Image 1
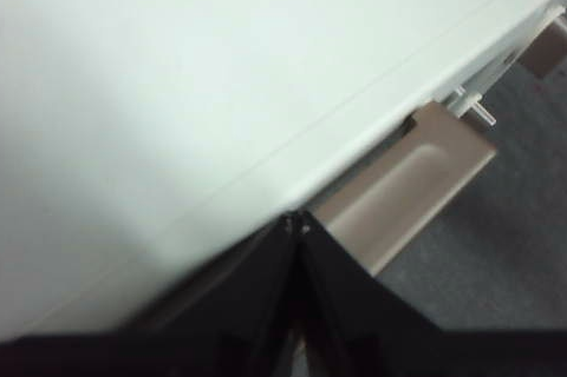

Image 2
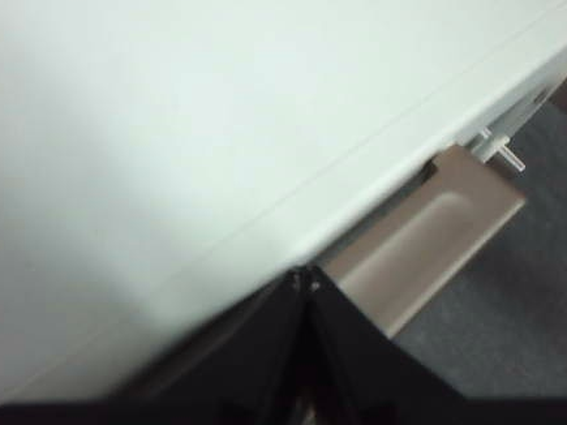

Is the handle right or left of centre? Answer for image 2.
right
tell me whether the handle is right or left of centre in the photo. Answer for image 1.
right
